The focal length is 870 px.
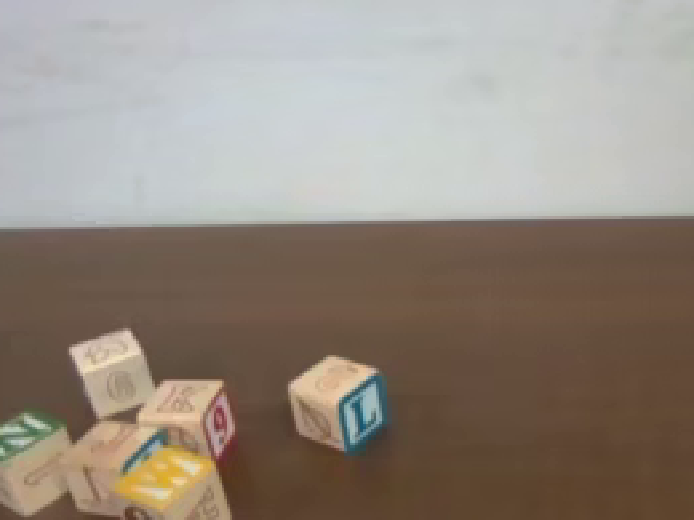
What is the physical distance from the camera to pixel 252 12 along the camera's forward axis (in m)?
0.62

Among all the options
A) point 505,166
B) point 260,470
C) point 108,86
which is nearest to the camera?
point 260,470

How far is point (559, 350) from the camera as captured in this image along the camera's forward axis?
1.508 ft

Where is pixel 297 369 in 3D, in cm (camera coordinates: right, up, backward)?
(-2.5, -6.0, -48.5)

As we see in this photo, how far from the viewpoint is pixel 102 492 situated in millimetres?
389

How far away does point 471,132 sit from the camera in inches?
24.14

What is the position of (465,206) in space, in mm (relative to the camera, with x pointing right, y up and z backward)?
(89, 39, -639)

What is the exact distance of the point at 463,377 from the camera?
1.486 ft

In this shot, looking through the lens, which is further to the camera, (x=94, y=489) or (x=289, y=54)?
(x=289, y=54)

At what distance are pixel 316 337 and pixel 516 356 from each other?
120 millimetres

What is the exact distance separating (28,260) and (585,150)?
409mm

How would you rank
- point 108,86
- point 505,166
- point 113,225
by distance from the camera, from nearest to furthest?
point 505,166 < point 108,86 < point 113,225

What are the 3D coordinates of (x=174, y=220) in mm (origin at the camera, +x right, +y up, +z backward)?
(-126, 29, -705)

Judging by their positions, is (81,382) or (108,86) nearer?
(81,382)

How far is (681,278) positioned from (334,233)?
25.6cm

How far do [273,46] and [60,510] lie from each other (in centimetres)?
34.5

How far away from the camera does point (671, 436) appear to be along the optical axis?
1.241ft

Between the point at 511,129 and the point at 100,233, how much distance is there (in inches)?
12.77

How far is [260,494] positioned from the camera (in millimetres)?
393

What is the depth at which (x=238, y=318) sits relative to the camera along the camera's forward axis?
552 millimetres

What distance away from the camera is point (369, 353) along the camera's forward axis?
0.49 metres

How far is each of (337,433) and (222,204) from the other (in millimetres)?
320

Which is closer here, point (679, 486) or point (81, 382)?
point (679, 486)
